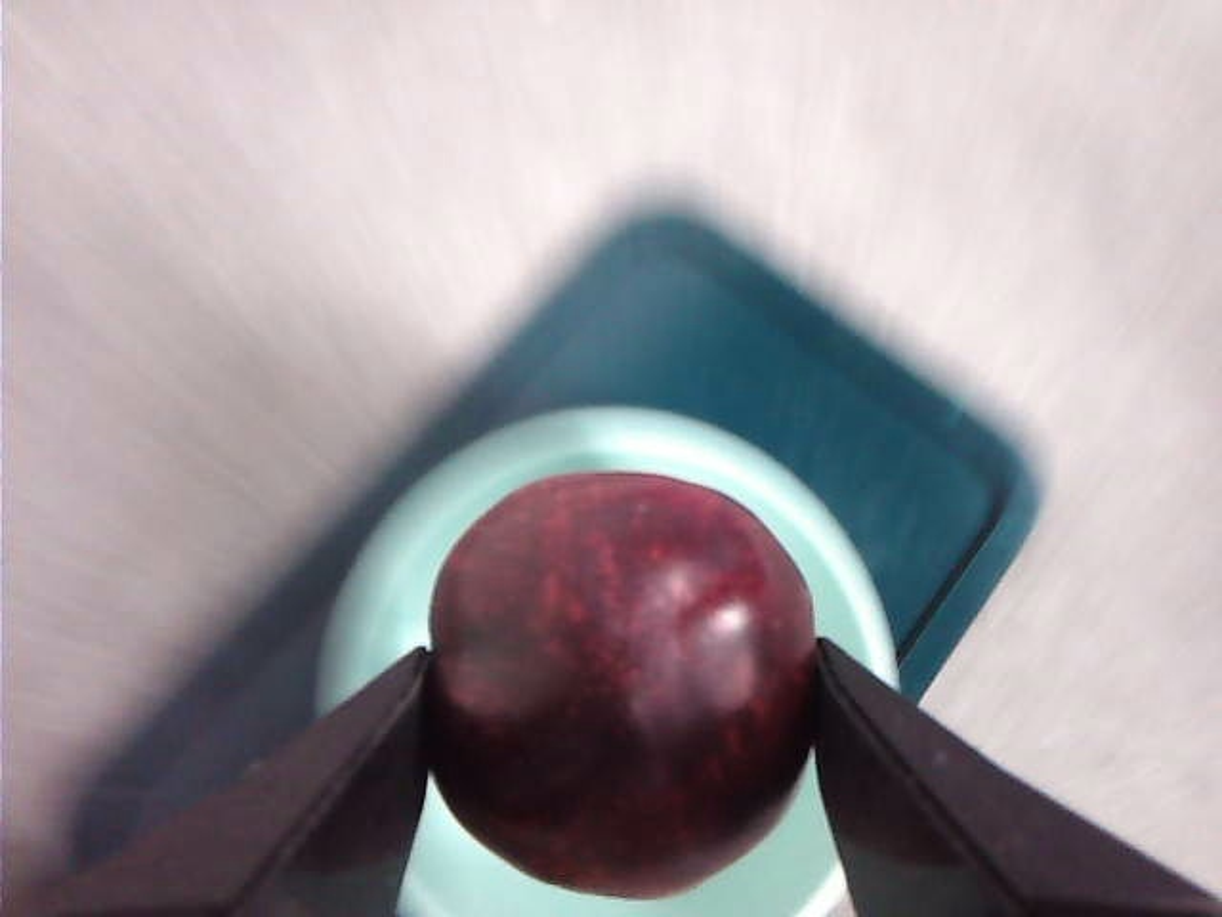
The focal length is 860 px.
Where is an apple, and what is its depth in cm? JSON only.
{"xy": [621, 621], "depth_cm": 10.0}
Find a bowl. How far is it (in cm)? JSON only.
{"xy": [728, 459], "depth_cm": 20.9}
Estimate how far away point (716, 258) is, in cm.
29.1
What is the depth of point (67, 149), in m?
0.296
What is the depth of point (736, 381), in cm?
27.8
